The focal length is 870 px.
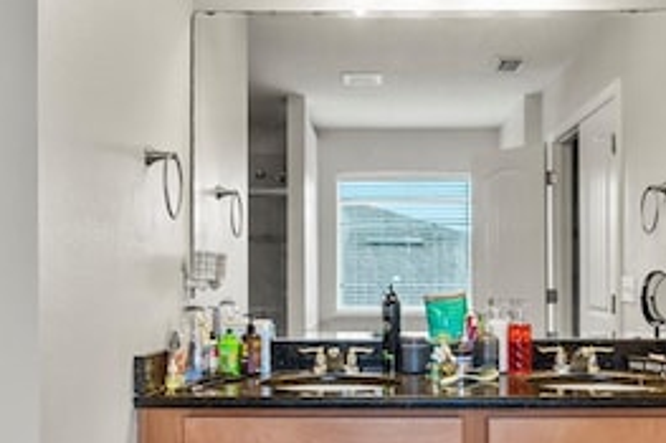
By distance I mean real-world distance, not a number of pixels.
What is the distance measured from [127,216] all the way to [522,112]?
1370 millimetres

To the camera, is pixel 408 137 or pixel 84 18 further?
pixel 408 137

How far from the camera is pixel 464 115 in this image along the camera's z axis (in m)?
2.85

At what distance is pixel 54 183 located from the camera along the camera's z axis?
1.68 metres

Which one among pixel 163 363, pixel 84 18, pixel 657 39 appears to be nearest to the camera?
pixel 84 18

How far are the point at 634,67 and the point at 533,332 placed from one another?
899mm

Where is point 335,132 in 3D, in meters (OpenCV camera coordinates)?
(0.01, -0.29, 2.90)

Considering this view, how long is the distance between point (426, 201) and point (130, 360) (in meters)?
1.15

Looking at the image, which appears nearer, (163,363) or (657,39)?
(163,363)

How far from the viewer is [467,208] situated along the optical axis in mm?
2847

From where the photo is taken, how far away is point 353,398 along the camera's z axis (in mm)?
2122

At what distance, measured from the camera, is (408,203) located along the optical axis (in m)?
2.86

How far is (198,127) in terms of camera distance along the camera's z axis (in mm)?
2767

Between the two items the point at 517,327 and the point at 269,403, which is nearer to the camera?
the point at 269,403

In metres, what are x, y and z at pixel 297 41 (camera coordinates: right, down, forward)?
(-0.11, -0.57, 2.85)

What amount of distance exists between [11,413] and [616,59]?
6.84 feet

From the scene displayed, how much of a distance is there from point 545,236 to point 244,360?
3.43ft

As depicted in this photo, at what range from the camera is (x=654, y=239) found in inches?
106

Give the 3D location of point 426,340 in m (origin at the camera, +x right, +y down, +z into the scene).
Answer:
(0.30, 0.38, 2.70)

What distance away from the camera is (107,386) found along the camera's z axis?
6.43ft

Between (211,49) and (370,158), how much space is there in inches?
24.2

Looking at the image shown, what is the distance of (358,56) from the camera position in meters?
2.86

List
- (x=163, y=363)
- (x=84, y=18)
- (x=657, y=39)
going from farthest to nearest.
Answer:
1. (x=657, y=39)
2. (x=163, y=363)
3. (x=84, y=18)
